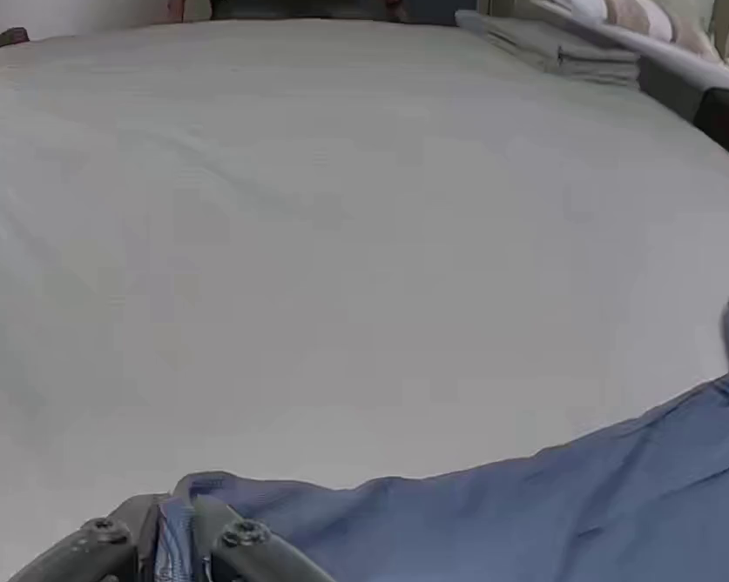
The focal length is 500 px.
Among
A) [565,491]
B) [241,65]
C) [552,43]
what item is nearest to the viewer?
[565,491]

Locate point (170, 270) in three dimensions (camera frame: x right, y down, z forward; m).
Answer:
(-0.121, -0.013, 0.293)

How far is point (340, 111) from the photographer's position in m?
0.542

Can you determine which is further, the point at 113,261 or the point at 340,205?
the point at 340,205

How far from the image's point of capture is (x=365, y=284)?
1.034 feet

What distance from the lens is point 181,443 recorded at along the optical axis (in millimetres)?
207

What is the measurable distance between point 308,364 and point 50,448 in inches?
5.38

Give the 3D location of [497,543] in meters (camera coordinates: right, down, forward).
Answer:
(0.056, 0.092, 0.172)

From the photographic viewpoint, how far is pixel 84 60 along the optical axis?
0.649 m

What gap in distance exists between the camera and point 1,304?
0.243 m

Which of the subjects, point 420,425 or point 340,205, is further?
point 340,205

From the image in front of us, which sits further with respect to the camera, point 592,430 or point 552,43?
point 552,43

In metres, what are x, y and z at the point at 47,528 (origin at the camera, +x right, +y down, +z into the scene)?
(-0.123, 0.102, 0.159)

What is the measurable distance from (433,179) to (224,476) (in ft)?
1.088

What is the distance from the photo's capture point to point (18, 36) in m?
1.153

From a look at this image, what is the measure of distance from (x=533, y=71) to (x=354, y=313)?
0.775 m

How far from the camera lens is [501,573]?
165 mm

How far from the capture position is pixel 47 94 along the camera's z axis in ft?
1.722

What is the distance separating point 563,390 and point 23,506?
0.284 metres

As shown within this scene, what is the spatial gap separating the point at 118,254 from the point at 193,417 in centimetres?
14.2

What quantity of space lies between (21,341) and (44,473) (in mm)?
91

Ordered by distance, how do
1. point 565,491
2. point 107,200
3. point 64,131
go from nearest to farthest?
point 565,491, point 107,200, point 64,131

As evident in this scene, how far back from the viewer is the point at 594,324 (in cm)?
32.9
